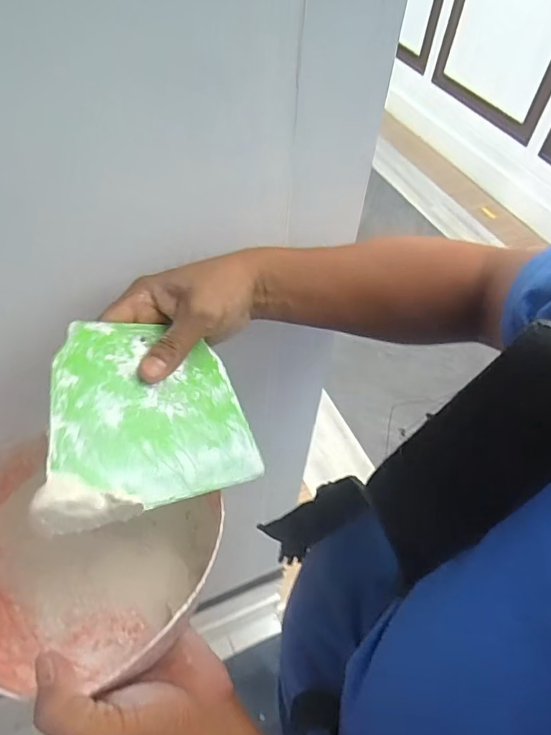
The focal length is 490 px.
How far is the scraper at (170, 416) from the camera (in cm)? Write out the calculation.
Edges: (46, 461), (263, 461)
Actual size ~ 15.7 cm
Apparent size = 263 - 46 = 217 px
Depth = focal length * actual size / apparent size = 490 * 15.7 / 217 = 35.5 cm
